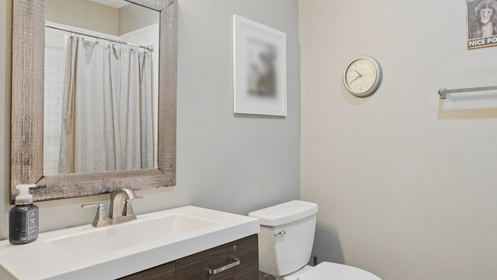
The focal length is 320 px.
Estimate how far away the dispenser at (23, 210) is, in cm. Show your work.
Opposite edges: (23, 184), (23, 244)
Physical size ≈ 19.7 cm
Size in pixels = 244 − 184 = 60 px
Depth = focal length × physical size / size in pixels = 320 × 19.7 / 60 = 105.1 cm
